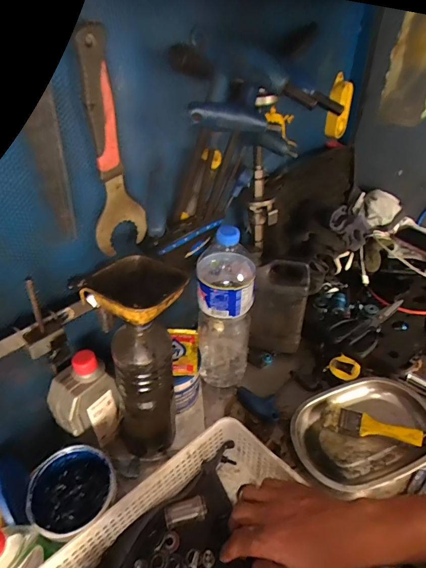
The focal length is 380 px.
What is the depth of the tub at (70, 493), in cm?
48.5
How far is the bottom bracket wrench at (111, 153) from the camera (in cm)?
43.4
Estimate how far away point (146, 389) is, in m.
0.494
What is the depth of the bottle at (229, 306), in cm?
61.6
